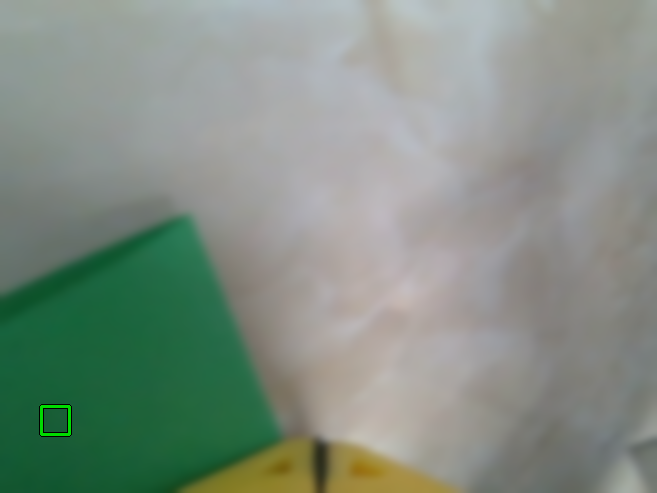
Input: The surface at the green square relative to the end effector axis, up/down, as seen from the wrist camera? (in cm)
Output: Up by 3.0 centimeters
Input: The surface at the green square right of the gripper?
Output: No
